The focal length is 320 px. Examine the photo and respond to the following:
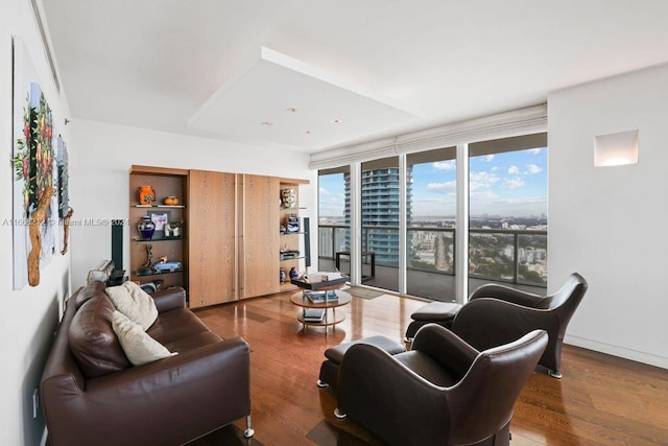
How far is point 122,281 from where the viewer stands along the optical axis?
143 inches

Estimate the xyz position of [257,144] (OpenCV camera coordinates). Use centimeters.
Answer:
(-128, -130, 531)

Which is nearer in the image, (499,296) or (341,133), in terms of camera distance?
(499,296)

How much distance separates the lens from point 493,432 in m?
1.48

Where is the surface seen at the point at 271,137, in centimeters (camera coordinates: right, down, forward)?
(-75, -104, 386)

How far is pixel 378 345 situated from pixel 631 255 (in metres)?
2.41

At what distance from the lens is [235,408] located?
1.84 metres

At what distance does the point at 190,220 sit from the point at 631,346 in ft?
16.0

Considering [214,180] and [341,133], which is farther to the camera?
[214,180]

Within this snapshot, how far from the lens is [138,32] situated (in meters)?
2.07

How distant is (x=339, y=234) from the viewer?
19.6 ft

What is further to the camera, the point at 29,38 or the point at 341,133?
the point at 341,133

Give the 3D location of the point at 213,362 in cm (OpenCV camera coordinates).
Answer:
(-66, 77, 175)

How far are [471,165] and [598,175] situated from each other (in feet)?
4.95

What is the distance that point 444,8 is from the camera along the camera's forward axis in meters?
1.85

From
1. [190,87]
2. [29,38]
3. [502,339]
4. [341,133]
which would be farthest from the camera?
[341,133]

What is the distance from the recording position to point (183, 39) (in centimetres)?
214

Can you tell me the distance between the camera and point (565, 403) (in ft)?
7.16

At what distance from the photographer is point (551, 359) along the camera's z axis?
252 centimetres

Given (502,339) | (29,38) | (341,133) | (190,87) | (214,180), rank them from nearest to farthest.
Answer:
(29,38), (502,339), (190,87), (341,133), (214,180)

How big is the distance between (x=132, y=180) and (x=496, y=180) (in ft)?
15.6

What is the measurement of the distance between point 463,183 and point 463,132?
0.67m

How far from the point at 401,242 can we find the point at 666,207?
9.62ft
